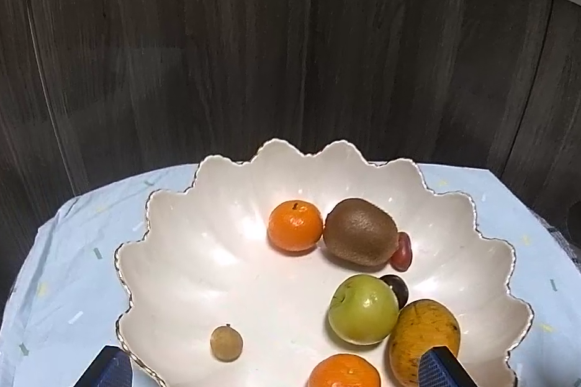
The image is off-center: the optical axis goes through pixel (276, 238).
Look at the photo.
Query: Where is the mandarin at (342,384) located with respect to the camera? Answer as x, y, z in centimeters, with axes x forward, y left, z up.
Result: (20.5, -3.9, -7.9)
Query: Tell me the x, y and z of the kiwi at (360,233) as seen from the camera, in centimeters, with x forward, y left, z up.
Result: (28.9, -6.7, 0.9)
